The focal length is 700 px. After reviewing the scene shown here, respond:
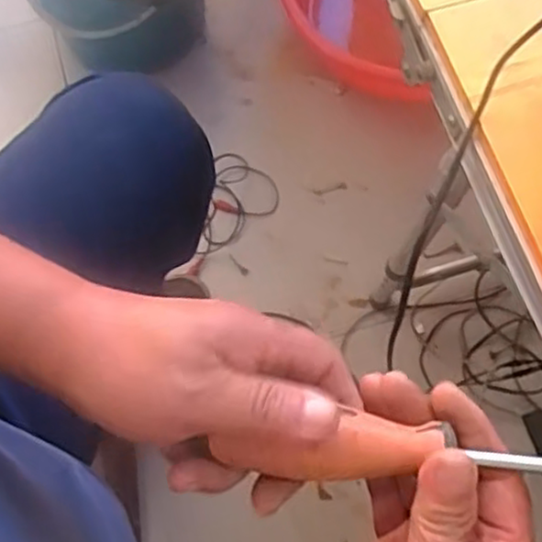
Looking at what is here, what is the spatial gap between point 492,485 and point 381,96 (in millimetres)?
764

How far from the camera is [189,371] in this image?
0.284m

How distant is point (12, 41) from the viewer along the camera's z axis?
103.7cm

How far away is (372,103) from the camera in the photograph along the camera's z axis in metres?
0.990

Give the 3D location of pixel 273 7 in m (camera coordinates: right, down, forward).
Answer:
(0.004, -0.428, 1.109)

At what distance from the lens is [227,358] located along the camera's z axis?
0.963 ft

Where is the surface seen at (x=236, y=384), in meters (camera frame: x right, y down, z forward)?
(-0.014, 0.045, 0.289)

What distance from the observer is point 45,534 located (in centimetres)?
33.0

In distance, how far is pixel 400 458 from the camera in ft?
0.984

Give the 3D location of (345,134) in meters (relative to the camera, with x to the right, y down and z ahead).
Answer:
(0.104, -0.195, 0.984)

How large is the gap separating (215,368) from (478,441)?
0.118 metres

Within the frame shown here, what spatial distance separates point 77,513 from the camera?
1.232 ft

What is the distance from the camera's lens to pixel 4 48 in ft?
3.425

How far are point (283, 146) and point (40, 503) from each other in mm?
716

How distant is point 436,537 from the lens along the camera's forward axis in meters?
0.285

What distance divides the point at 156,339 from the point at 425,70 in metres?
0.249
